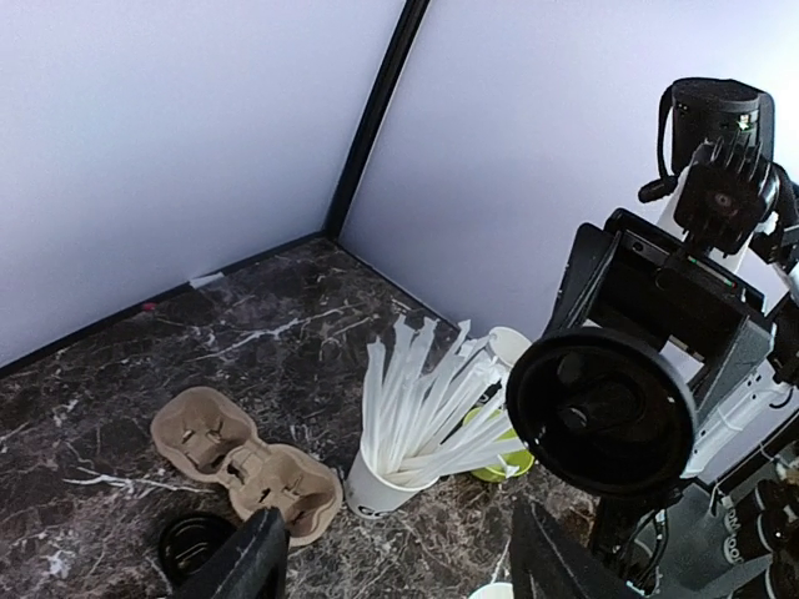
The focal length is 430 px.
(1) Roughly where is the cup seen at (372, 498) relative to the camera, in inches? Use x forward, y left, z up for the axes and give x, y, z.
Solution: (15.9, 0.7, -7.9)
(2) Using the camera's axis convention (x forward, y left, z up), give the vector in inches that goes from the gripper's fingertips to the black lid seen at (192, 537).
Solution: (10.0, 7.7, -7.0)
